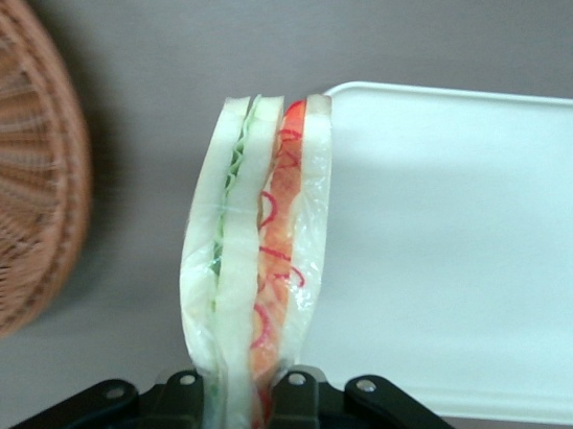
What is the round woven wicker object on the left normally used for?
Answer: Holding or carrying things
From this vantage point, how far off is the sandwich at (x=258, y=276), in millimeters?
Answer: 125mm
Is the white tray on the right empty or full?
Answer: Empty
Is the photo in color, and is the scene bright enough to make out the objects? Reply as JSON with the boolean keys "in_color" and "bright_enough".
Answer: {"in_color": true, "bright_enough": true}
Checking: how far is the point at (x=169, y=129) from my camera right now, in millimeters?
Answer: 285mm
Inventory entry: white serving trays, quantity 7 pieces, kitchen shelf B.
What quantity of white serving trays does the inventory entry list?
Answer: 7 pieces
